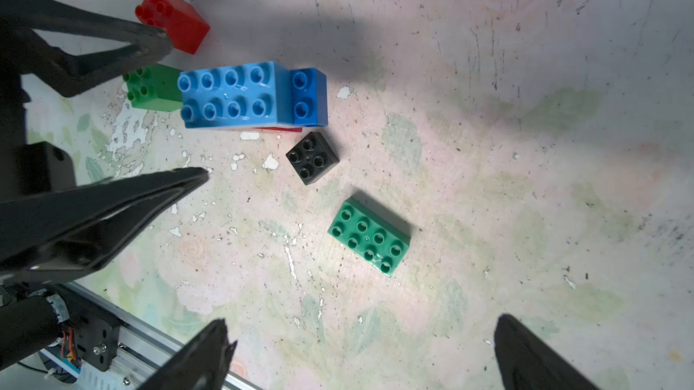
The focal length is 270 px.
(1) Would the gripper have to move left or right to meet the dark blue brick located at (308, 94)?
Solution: left
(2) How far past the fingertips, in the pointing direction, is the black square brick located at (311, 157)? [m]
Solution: roughly 0.151 m
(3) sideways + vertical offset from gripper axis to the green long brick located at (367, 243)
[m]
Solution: 0.009 m right / 0.063 m down
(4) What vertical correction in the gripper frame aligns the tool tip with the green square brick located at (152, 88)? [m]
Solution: 0.042 m up
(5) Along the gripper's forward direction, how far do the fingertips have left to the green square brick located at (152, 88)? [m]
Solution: roughly 0.188 m
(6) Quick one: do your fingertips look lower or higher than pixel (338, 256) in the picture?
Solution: lower
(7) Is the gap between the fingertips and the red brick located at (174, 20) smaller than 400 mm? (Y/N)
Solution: Y
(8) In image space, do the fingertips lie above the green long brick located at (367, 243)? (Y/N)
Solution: N
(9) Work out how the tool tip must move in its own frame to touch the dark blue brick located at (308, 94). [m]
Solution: 0.030 m left / 0.054 m up / 0.104 m forward
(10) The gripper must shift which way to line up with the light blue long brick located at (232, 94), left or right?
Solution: left
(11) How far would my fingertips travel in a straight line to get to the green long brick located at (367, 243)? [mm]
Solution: roughly 133 mm
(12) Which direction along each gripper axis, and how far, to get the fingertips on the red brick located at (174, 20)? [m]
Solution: 0.161 m left / 0.093 m up / 0.204 m forward
